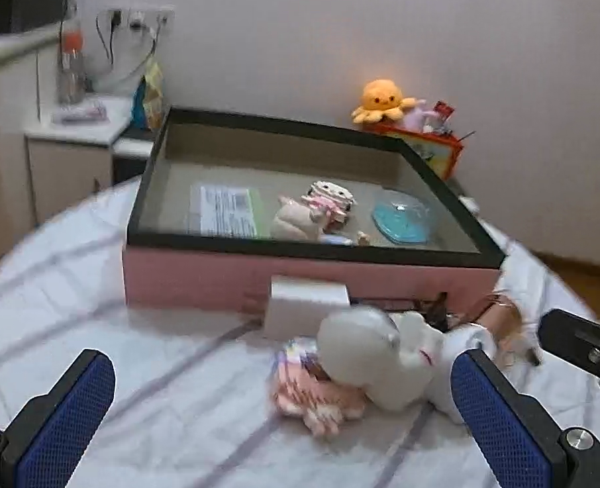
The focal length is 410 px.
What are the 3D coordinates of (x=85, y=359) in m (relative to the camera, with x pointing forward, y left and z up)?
(0.092, 0.055, -0.030)

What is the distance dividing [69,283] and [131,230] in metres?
0.071

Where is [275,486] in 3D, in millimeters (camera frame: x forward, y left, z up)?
(175, 11, -119)

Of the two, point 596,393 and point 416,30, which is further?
point 416,30

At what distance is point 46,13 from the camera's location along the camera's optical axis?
0.978m

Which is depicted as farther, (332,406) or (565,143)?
(565,143)

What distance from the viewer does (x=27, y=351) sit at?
0.194 meters

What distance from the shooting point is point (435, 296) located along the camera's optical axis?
301mm

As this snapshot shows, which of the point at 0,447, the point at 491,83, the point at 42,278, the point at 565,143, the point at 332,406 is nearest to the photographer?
the point at 0,447

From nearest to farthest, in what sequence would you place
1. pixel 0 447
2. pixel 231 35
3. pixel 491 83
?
pixel 0 447 → pixel 231 35 → pixel 491 83

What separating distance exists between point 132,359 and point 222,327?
0.206ft

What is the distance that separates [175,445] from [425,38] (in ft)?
4.838

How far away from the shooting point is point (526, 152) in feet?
5.097

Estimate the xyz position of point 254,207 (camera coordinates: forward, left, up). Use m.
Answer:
(0.313, 0.035, 0.028)

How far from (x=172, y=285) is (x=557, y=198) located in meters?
1.985

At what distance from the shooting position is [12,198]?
1006 mm

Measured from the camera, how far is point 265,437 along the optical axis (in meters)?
0.197

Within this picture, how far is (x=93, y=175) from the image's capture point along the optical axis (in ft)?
3.632

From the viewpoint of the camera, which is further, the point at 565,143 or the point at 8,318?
the point at 565,143

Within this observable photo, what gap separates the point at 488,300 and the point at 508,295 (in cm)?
8.7

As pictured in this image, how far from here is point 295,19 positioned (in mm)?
1231

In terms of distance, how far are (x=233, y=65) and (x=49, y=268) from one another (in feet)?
4.058

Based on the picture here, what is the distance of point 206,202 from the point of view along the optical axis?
304mm
